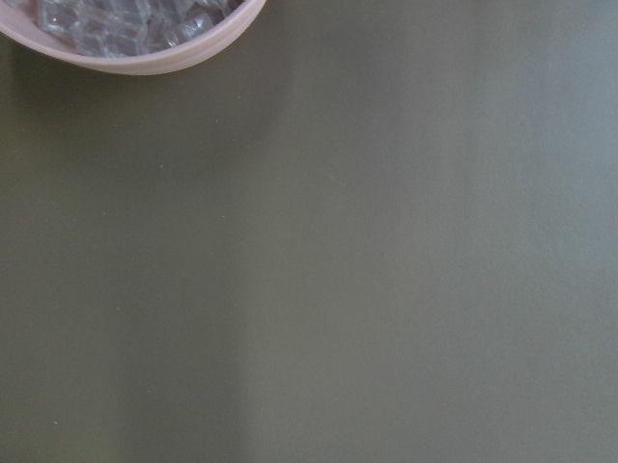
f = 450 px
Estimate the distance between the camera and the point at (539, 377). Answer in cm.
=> Around 33.9 centimetres.
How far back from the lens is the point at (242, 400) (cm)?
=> Around 32.8 centimetres.
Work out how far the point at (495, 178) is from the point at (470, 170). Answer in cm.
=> Around 2.0 centimetres.
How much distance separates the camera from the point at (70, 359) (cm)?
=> Around 32.1 centimetres.
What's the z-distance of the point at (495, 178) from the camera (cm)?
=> Around 33.6 centimetres.
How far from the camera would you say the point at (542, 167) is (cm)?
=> Around 33.7 centimetres.
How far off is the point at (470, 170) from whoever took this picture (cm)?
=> Around 33.4 centimetres.
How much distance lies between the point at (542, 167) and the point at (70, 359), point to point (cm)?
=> Around 37.6 centimetres.
